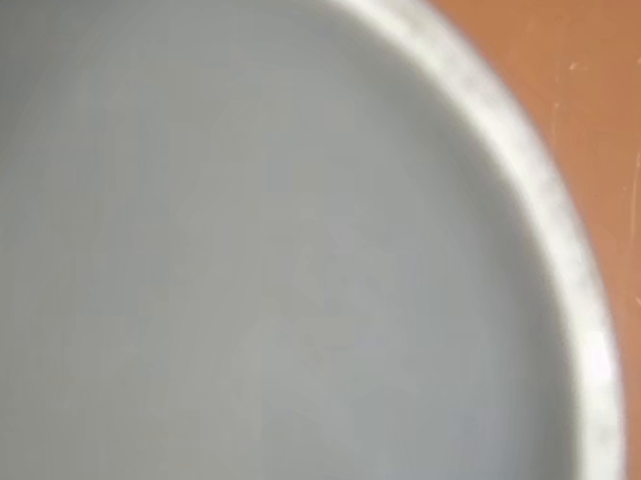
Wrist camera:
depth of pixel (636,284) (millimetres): 192
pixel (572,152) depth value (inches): 7.4
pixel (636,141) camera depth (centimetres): 19.3
